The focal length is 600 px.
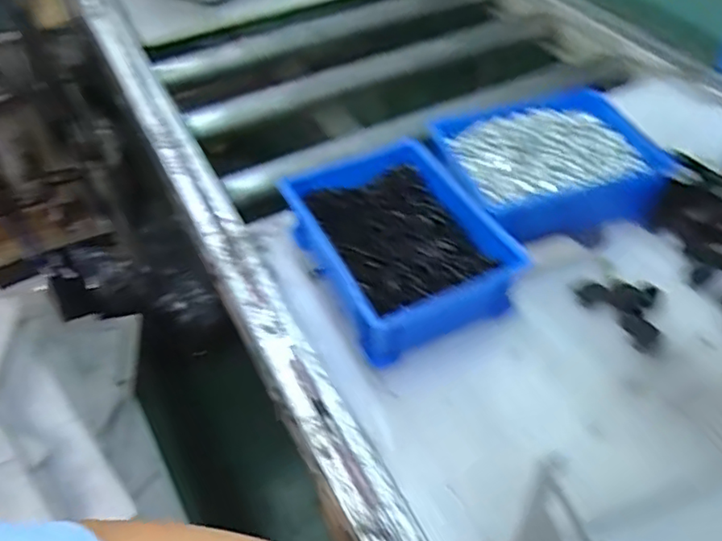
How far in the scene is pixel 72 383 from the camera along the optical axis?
1.02 meters

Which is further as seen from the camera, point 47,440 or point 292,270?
point 47,440

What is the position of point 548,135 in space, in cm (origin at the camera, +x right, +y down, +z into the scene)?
(18.8, -13.5, 60.9)

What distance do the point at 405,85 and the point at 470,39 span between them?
0.379ft

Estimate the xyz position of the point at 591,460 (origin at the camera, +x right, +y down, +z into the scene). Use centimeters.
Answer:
(16.3, 13.4, 43.2)

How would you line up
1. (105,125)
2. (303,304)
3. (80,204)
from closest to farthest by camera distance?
(303,304), (80,204), (105,125)

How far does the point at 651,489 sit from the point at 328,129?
2.096 feet

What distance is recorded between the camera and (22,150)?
44.84 inches

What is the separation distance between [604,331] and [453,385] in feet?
0.46

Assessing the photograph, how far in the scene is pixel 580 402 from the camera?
467 mm

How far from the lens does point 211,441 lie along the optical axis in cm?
139.8

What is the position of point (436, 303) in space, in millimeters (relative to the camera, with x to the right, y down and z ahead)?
(58, 25, 464)

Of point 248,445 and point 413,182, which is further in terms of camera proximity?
point 248,445

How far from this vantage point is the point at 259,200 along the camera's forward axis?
2.243 feet

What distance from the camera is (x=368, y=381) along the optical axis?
0.49m

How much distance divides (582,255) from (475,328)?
0.13 meters

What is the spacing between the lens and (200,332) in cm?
137.5

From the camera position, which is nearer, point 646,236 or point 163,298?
point 646,236

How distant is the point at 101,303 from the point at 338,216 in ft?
2.94

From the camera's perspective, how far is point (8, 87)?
119.3 centimetres

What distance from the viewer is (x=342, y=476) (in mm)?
430

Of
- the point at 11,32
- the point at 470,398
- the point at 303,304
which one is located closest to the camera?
the point at 470,398

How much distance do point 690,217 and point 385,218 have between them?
323 millimetres
